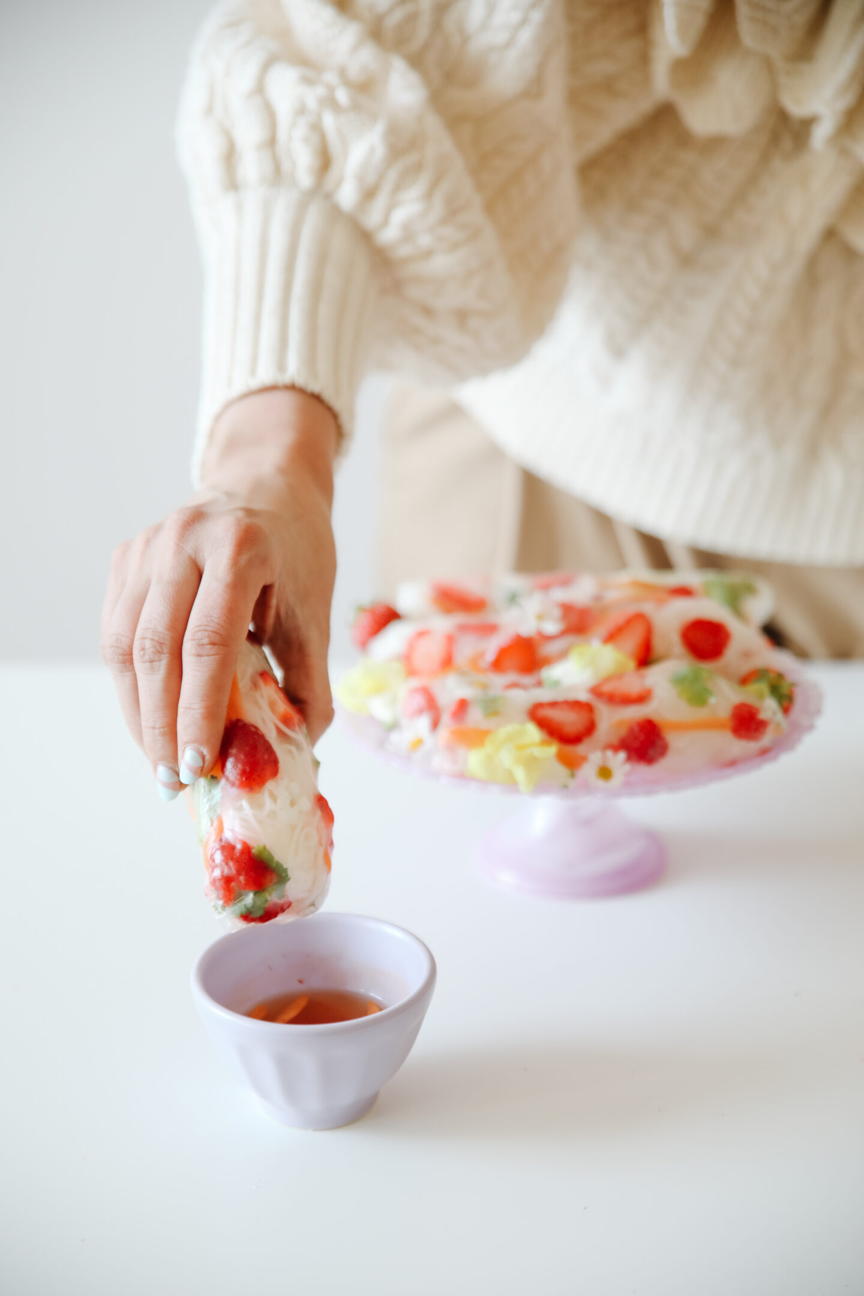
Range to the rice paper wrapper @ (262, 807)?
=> 68.9 centimetres
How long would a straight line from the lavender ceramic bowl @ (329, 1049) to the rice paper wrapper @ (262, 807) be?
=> 9.7 centimetres
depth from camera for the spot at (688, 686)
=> 87.8 centimetres
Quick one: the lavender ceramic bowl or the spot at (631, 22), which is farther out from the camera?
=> The spot at (631, 22)
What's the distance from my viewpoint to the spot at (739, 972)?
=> 82.5 centimetres
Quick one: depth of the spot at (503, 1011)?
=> 79.0 centimetres
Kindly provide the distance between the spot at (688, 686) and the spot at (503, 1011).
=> 19.6 centimetres
